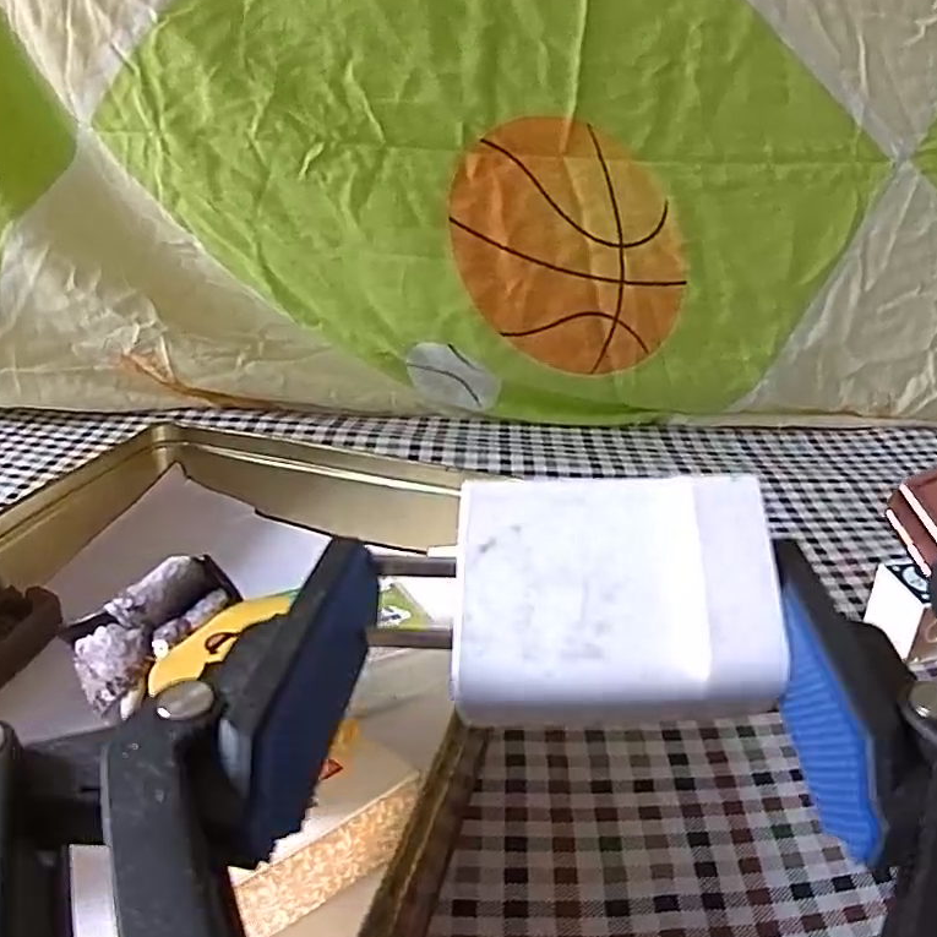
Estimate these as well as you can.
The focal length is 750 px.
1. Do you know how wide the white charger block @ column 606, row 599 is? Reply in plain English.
A grasp on the white charger block @ column 606, row 599 requires a jaw opening of about 4.5 cm.
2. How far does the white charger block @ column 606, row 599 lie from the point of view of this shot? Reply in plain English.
The camera is separated from the white charger block @ column 606, row 599 by 10.1 cm.
